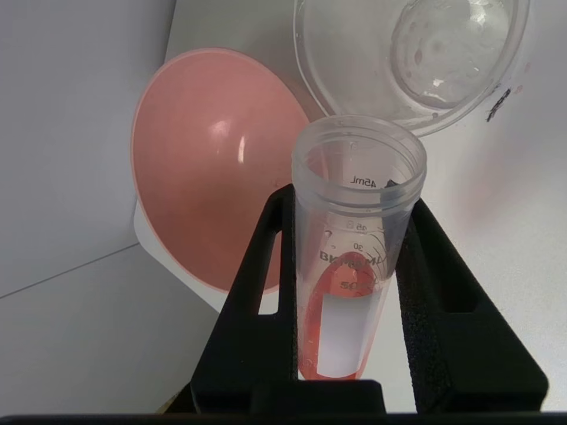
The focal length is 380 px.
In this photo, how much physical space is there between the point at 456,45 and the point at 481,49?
1.4 centimetres

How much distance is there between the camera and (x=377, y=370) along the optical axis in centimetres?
30.1

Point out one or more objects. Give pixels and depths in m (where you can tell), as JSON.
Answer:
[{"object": "clear beaker", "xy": [409, 59]}, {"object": "red tube", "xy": [353, 235], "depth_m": 0.099}]

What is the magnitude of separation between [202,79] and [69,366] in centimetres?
38.9

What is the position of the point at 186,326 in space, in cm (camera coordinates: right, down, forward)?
(-16.1, 19.1, 65.2)

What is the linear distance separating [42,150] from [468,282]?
30.8cm

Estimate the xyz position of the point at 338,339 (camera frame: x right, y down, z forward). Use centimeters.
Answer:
(1.8, 4.2, 12.5)

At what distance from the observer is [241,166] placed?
30.0cm

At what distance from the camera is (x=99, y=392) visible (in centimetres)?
54.0

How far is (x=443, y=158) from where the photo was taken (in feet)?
0.76

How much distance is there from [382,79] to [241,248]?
0.15 metres

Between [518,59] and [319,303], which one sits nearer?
[319,303]

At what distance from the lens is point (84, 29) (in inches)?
10.44

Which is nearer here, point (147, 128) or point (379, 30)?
point (379, 30)

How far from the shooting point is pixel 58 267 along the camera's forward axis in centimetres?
36.6

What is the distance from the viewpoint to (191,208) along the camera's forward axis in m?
0.29

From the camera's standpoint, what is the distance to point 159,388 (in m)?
0.71

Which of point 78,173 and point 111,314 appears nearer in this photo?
point 78,173
